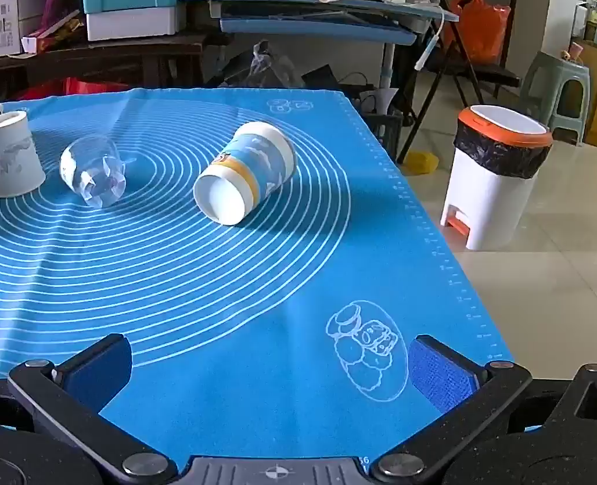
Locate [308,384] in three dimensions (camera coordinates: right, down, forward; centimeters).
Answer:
(0.6, 7.9, 23.3)

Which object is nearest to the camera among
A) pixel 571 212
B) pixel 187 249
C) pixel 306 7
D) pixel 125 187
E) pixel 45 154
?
pixel 187 249

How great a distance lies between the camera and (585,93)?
1952 millimetres

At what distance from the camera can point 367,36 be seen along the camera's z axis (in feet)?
3.555

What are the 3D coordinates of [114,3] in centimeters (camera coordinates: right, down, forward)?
(-49.3, -64.8, 96.9)

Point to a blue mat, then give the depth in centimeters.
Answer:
(173, 295), 28.2 centimeters

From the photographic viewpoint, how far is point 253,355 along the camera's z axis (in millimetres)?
248

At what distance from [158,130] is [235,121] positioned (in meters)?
0.104

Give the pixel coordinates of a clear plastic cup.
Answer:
(93, 171)

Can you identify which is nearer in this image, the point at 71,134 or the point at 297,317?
the point at 297,317

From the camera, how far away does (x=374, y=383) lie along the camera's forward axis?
0.237 m

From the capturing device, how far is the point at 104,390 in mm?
106

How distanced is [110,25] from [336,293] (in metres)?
1.094

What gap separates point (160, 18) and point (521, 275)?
1.220 meters

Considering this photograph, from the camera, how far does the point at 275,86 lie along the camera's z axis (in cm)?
109.2

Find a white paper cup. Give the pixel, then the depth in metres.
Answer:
[11,153], 0.354 metres

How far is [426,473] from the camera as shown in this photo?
0.183 ft

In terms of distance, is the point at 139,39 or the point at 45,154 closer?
the point at 45,154

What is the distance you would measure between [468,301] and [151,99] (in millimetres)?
554

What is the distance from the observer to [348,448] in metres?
0.201
